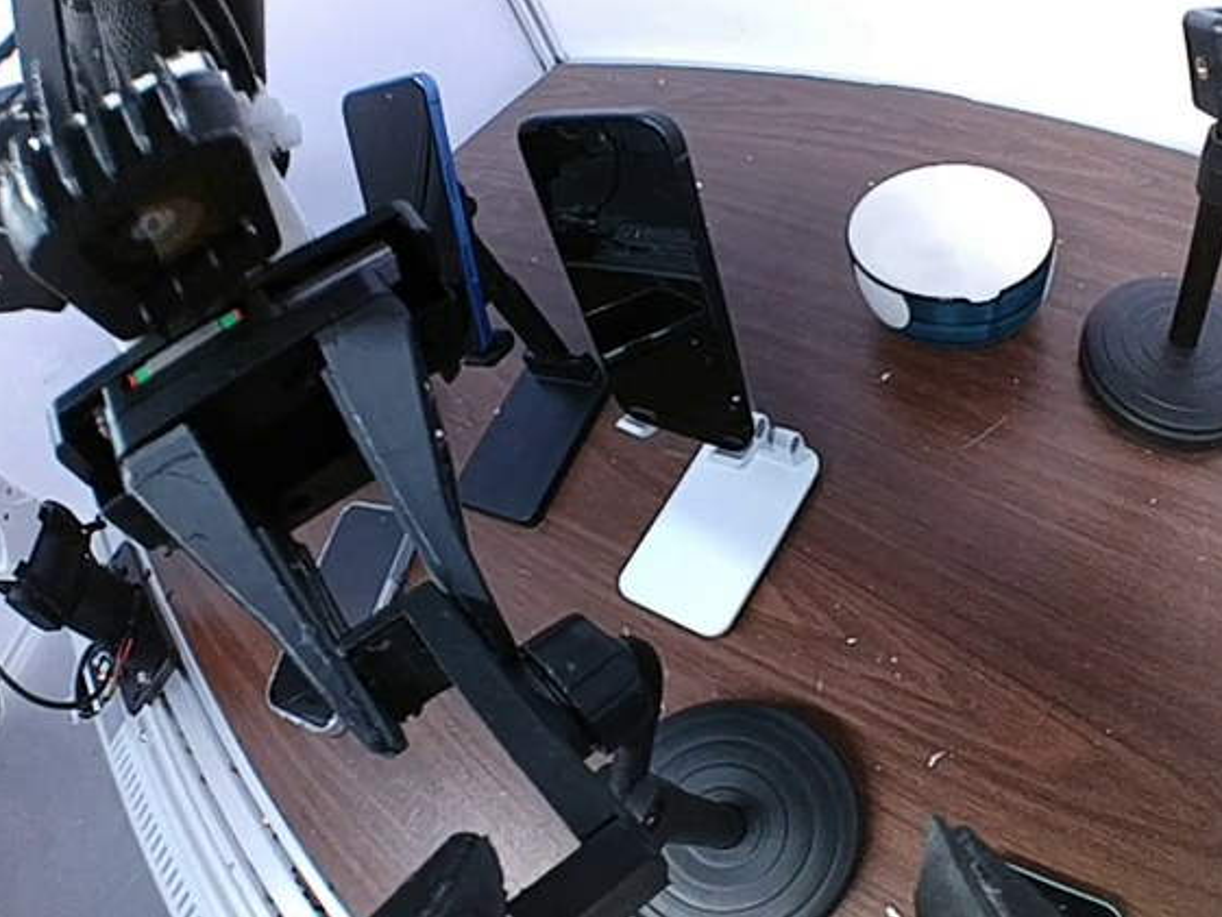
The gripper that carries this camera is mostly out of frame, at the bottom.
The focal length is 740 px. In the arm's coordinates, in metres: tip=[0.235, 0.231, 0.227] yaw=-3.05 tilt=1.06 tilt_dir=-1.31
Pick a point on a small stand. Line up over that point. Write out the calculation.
Small stand: pixel (517, 469)
Spot straight below the gripper: (867, 906)
Offset right in the picture ≈ -0.178 m
Offset up in the picture ≈ 0.250 m
Picture right, in the arm's axes = (cos(yaw), sin(yaw)) = (cos(-3.05), sin(-3.05)) = (-0.996, -0.091)
Picture up, in the arm's axes = (-sin(yaw), cos(yaw)) = (0.091, -0.996)
Move = offset right × picture right + offset up × picture up = -0.178 × (-0.996, -0.091) + 0.250 × (0.091, -0.996) = (0.200, -0.233) m
Target = tip + move = (0.235, 0.231) + (0.200, -0.233) = (0.435, -0.002) m
Distance to move = √(0.200² + (-0.233)²) = 0.307 m
Lined up before moving (within 0.02 m)? 0.307 ≥ 0.02, so no
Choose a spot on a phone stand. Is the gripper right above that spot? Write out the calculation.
Phone stand: pixel (695, 569)
Spot straight below the gripper: (867, 906)
Offset right in the picture ≈ -0.067 m
Offset up in the picture ≈ 0.166 m
Picture right, in the arm's axes = (cos(yaw), sin(yaw)) = (cos(-3.05), sin(-3.05)) = (-0.996, -0.091)
Picture up, in the arm's axes = (-sin(yaw), cos(yaw)) = (0.091, -0.996)
Move = offset right × picture right + offset up × picture up = -0.067 × (-0.996, -0.091) + 0.166 × (0.091, -0.996) = (0.082, -0.159) m
Target = tip + move = (0.235, 0.231) + (0.082, -0.159) = (0.317, 0.072) m
Distance to move = √(0.082² + (-0.159)²) = 0.179 m
Lined up (within 0.02 m)? 0.179 ≥ 0.02, so no
